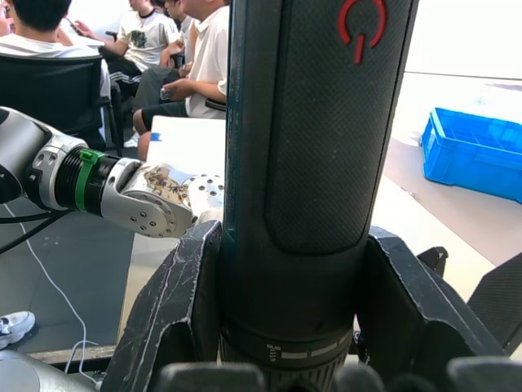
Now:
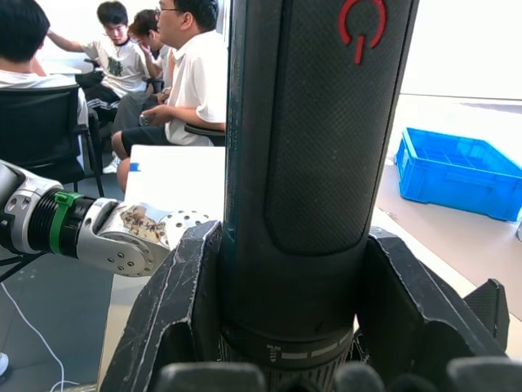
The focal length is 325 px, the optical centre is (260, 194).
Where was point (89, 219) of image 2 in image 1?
[112, 177]
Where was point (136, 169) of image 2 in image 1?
[157, 139]
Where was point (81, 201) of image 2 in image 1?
[105, 159]
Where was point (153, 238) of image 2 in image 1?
[176, 200]
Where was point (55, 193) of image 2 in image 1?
[80, 151]
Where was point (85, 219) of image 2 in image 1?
[109, 177]
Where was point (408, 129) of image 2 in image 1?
[436, 109]
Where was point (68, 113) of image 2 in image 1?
[92, 84]
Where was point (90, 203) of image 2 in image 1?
[113, 162]
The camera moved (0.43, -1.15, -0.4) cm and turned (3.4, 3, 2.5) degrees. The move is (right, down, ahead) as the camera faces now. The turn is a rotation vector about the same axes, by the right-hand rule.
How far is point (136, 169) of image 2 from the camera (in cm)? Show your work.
Match in image 1: (157, 139)
Lens distortion: small
Corrected for the turn = (157, 139) rotated by (-3.4, -3, -2.5) degrees = (137, 163)
Shift in y = 163 − 169 = -6 px, too small to triangulate
Depth ≈ 59.7 cm
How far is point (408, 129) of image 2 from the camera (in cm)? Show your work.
Match in image 1: (436, 109)
Lens distortion: small
Corrected for the turn = (436, 109) rotated by (-3.4, -3, -2.5) degrees = (409, 124)
Shift in y = 124 − 129 = -5 px, too small to triangulate
Depth ≈ 76.7 cm
